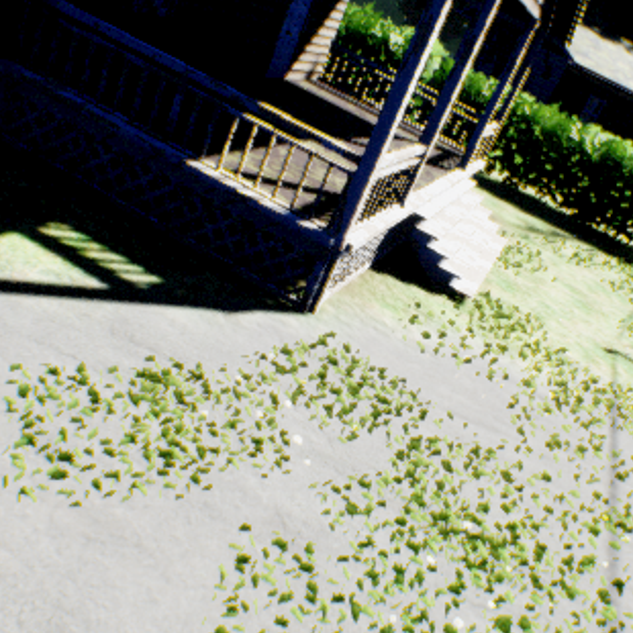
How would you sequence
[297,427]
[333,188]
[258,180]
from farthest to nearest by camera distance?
1. [333,188]
2. [258,180]
3. [297,427]

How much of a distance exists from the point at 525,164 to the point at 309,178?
1193 cm

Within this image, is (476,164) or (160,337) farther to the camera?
(476,164)

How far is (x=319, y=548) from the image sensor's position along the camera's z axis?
5.10m

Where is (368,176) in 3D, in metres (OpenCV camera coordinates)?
(0.62, -1.59, 7.25)

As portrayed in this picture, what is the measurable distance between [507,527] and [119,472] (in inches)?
136

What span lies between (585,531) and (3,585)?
5.06 m

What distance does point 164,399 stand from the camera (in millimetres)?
5899

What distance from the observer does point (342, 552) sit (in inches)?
202

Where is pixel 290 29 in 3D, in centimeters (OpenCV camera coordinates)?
(-51, -660, 1476)

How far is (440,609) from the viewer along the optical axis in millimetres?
4981

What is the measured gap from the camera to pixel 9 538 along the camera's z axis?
172 inches

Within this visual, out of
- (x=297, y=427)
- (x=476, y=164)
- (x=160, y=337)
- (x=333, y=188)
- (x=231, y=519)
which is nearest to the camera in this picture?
(x=231, y=519)

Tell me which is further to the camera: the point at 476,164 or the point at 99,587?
the point at 476,164

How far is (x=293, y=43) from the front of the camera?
49.9 feet

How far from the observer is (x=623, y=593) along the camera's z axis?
5819mm

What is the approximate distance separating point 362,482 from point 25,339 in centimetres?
315

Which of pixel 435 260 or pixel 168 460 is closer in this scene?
pixel 168 460

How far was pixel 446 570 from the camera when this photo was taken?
5.33 metres

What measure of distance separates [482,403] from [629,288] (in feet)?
30.0

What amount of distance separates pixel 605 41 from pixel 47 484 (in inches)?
1373

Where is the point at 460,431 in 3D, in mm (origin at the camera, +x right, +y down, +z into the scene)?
(1623, 1254, 7138)

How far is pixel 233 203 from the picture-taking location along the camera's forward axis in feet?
26.7
